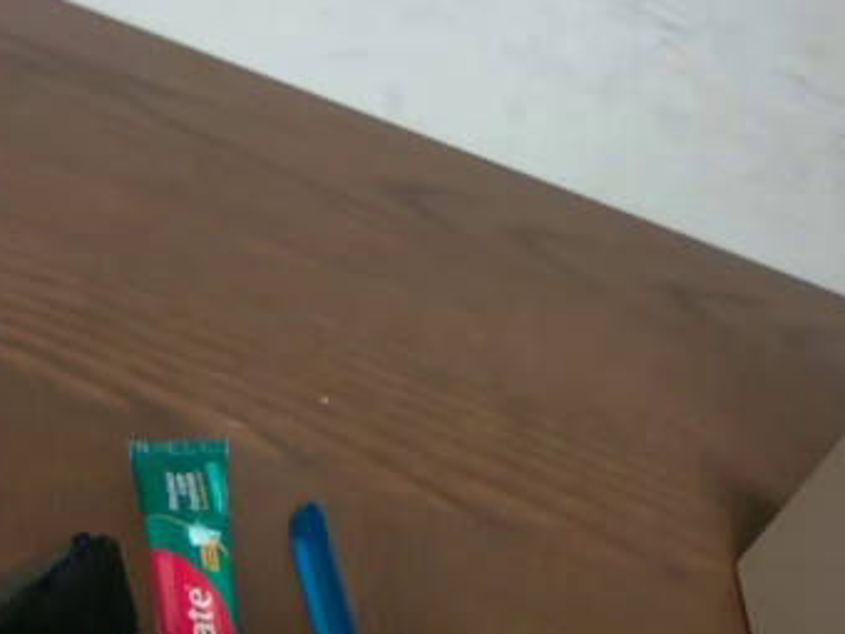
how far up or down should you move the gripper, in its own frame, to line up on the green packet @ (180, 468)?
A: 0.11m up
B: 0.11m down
B
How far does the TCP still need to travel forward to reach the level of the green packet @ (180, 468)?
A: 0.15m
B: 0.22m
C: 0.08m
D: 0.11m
A
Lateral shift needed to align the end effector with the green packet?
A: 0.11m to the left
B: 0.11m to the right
A
